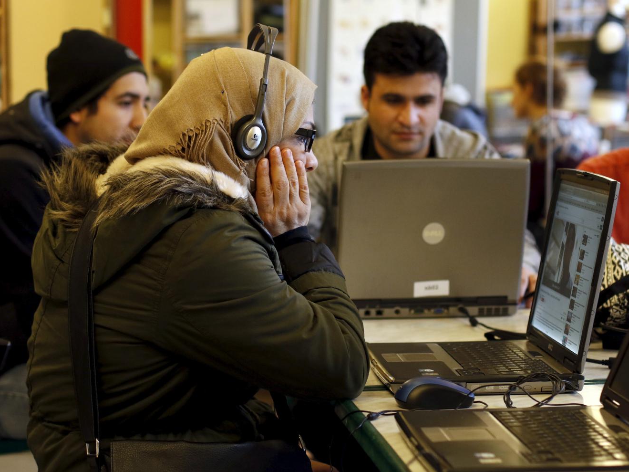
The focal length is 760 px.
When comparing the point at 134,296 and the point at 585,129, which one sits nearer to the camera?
the point at 134,296

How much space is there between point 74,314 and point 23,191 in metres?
1.00

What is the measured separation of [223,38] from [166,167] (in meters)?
3.56

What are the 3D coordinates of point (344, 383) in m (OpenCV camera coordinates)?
(0.05, 0.23, 1.17)

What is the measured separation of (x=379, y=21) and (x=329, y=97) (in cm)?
58

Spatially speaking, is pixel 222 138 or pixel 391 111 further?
pixel 391 111

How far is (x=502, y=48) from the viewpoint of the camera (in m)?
6.90

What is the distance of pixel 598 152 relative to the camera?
4.24m

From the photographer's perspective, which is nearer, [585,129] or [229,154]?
[229,154]

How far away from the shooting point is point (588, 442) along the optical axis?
0.99m

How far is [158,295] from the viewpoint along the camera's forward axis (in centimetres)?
113

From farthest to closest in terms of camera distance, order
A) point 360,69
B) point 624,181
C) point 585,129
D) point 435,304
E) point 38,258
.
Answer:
point 360,69 > point 585,129 > point 624,181 > point 435,304 > point 38,258

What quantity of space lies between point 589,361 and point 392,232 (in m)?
0.49

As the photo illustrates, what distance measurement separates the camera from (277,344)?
43.9 inches

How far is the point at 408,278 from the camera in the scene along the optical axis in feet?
5.62

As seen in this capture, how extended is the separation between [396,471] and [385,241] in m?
0.75

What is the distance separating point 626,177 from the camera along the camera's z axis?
7.19ft

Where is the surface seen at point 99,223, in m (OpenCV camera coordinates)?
(-0.33, -0.02, 1.17)

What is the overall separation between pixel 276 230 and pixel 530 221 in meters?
2.12

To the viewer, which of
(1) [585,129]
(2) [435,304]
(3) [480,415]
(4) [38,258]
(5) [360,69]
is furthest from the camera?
(5) [360,69]

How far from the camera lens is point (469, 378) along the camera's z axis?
1.27 m

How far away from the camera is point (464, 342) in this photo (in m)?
1.48

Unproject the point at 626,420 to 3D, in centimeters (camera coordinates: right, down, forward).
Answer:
(43, 26, 105)
